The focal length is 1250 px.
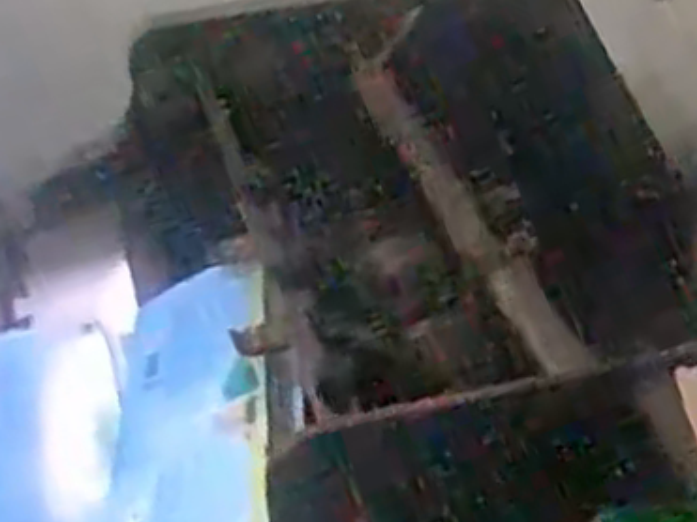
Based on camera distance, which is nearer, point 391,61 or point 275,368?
point 275,368

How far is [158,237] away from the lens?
1.02 meters

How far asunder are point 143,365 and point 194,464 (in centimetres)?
15.0

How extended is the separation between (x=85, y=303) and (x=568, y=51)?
0.40m

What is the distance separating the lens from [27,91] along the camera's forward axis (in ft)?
3.52

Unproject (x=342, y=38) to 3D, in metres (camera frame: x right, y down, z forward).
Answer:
(-0.004, -0.169, 0.948)

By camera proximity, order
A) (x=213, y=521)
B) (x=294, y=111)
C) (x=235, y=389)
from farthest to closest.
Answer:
(x=294, y=111)
(x=235, y=389)
(x=213, y=521)

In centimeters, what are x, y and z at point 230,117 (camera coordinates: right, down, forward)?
(-9.4, -11.5, 99.2)

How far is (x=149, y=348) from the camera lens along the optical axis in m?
0.84

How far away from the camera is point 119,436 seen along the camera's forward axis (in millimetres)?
774

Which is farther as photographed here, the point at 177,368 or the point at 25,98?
the point at 25,98

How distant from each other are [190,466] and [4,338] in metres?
0.23

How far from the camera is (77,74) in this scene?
106.0 cm

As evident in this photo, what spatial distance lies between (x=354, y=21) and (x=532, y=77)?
0.14 metres

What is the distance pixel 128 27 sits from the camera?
102.4 cm

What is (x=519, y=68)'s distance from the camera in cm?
89.8

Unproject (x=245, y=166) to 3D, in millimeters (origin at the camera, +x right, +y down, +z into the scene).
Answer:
(-83, -76, 999)

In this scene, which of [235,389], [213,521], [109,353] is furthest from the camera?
[109,353]

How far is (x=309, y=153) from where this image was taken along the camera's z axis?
100.9cm

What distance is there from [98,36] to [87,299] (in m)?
0.24

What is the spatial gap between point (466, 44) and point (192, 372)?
0.32 meters

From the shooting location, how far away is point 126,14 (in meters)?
1.01

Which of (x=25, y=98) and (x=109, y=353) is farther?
(x=25, y=98)
